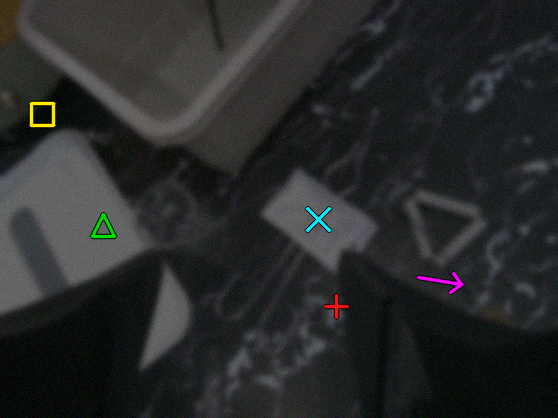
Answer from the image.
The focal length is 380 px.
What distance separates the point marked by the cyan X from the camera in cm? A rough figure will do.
35 cm.
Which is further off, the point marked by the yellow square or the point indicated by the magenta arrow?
It's the point marked by the yellow square.
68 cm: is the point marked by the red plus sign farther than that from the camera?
no
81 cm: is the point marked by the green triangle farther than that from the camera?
no
